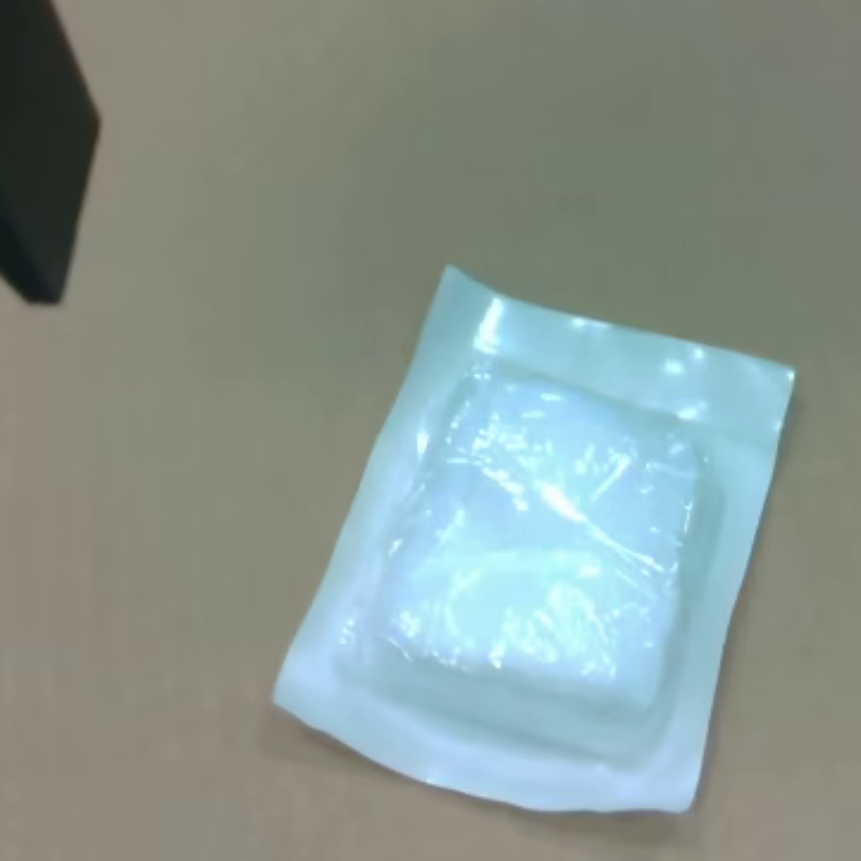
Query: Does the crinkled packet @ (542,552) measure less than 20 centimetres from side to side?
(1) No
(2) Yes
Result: 2
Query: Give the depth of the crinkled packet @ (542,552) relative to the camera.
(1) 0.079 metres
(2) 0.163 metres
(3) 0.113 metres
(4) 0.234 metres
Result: 4
